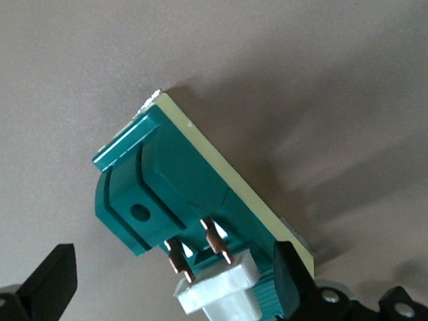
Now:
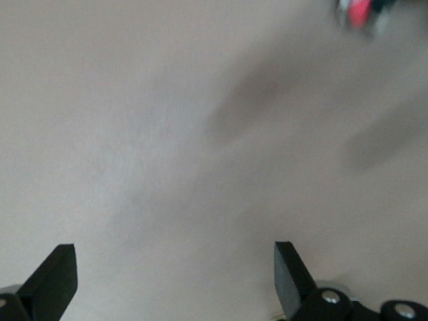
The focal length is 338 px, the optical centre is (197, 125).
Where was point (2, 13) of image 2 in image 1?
out of view
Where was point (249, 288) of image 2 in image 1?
[82, 87]
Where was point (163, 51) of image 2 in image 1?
out of view
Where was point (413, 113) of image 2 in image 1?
out of view
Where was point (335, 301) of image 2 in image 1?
on the gripper
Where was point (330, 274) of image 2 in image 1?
[176, 40]
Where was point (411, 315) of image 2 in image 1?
on the gripper
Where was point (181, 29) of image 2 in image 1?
out of view
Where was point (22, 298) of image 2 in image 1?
on the gripper
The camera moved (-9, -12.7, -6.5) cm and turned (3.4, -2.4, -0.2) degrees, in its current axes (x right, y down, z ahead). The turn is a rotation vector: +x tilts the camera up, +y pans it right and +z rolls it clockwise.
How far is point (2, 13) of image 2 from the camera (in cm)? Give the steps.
Same point in image 1: out of view, so can't triangulate
Depth ≈ 22.5 cm
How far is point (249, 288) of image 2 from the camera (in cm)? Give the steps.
Same point in image 1: (82, 87)
Lens distortion: small
Corrected for the turn = (82, 87) rotated by (-3.4, 2.4, 0.2) degrees = (98, 107)
Parallax in y = 107 − 288 = -181 px
Pixels from centre = 107 − 125 = -18 px
Depth = (focal length × move down − pixels from centre × move ahead) ÷ parallax = (338 × (-12.7) − (-18) × (-6.5)) ÷ (-181) = (-4292.6 − 117) ÷ (-181) = -4409.6 ÷ (-181) = 24.4 cm
